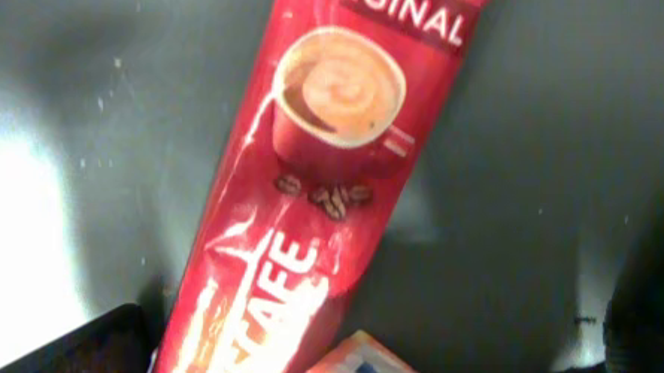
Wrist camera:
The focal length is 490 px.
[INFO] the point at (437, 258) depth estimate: 3 inches
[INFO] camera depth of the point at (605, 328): 3 inches
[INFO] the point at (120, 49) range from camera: 3 inches
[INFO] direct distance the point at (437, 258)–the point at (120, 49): 3 inches
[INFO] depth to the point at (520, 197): 3 inches
